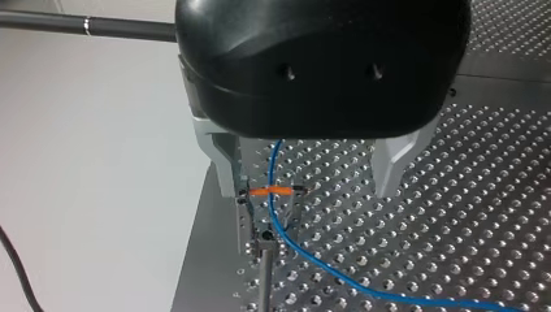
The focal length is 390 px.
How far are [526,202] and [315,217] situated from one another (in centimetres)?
21.6

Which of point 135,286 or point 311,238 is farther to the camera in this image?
point 311,238

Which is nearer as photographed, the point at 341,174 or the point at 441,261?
the point at 441,261

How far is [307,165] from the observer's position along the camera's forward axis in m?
0.415

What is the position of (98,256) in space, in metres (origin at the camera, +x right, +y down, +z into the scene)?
(-0.157, 0.076, 0.342)

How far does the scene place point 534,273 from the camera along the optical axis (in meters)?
0.344

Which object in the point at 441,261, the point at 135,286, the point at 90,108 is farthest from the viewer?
the point at 90,108

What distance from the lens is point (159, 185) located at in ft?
1.301

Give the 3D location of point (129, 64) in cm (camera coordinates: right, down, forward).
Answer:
(-20.8, -14.4, 54.8)

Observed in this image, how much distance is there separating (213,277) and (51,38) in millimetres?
479

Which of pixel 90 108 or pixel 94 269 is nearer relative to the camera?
pixel 94 269

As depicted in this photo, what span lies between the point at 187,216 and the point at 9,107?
0.281m

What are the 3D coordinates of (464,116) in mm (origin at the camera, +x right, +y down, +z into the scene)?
(225, -63, 483)

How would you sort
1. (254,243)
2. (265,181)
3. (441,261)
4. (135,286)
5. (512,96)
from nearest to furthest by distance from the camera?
(254,243), (135,286), (441,261), (265,181), (512,96)

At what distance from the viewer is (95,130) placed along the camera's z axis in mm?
447

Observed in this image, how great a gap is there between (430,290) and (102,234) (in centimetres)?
28.9

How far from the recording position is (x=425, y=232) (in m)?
0.370

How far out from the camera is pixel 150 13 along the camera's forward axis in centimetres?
65.9

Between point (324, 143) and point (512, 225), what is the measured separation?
7.88 inches

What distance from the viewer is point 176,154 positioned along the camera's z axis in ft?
1.400

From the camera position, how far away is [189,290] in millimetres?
318

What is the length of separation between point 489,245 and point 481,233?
0.49 inches

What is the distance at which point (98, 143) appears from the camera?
1.421 feet
